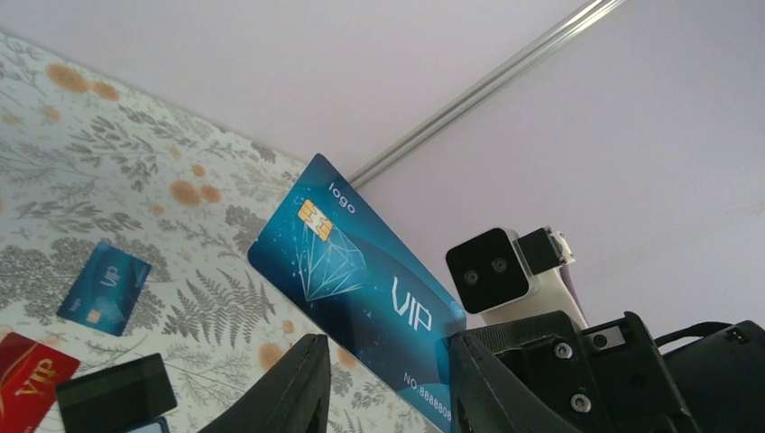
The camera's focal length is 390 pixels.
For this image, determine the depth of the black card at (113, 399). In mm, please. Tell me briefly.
The black card at (113, 399) sits 321 mm from the camera.
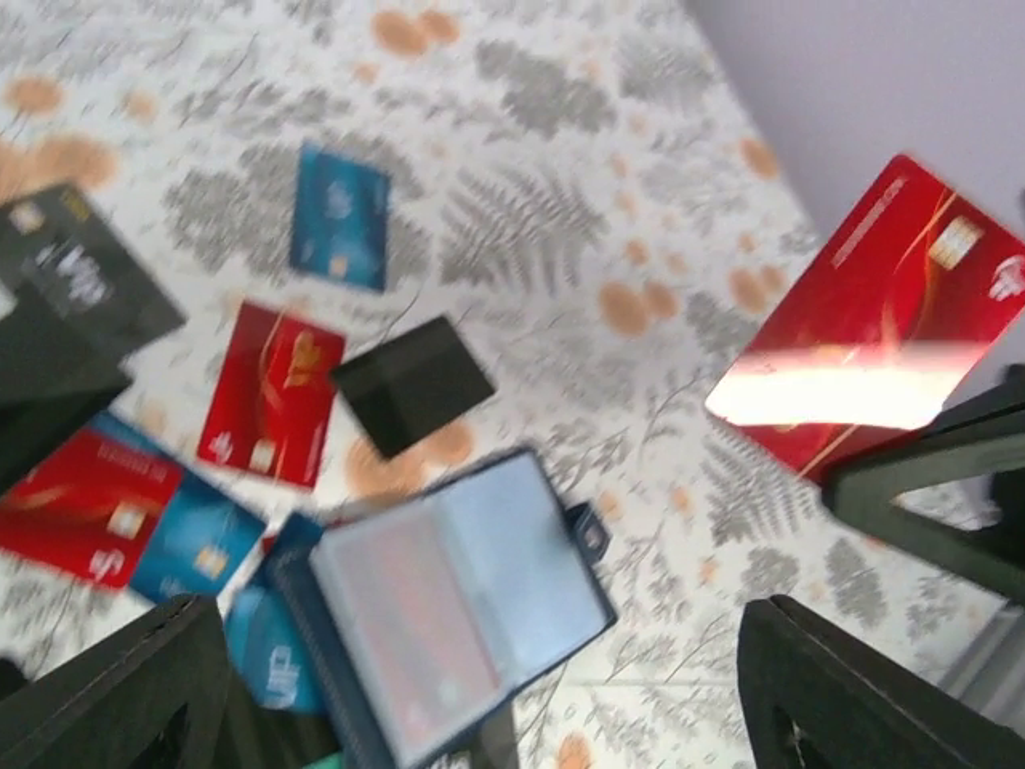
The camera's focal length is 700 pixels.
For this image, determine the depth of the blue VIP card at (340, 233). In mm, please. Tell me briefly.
The blue VIP card at (340, 233) sits 377 mm from the camera.
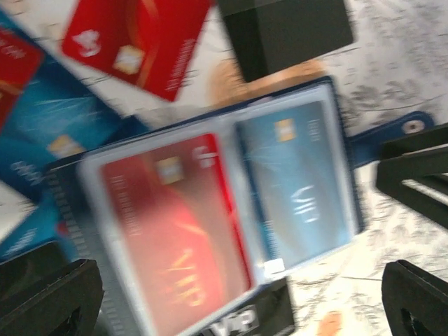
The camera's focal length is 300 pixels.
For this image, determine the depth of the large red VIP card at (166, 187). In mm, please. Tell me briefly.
The large red VIP card at (166, 187) sits 134 mm from the camera.
